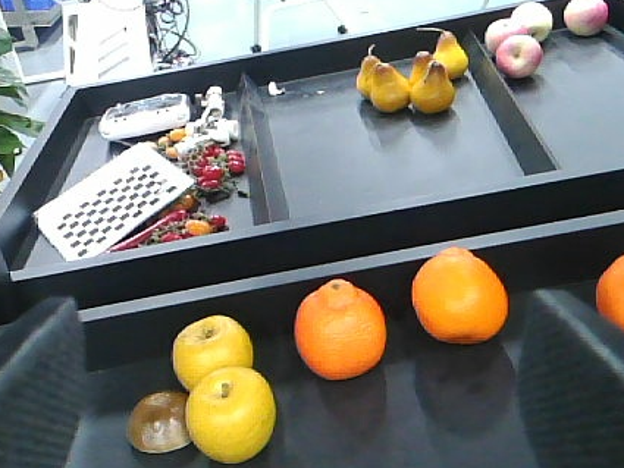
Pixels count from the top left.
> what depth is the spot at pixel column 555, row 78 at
1.286 meters
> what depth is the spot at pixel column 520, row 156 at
1.070 meters
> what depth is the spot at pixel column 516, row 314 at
0.688 meters
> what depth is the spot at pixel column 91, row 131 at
1.411 meters
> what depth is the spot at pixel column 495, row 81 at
1.241 meters
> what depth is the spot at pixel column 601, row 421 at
0.089 meters
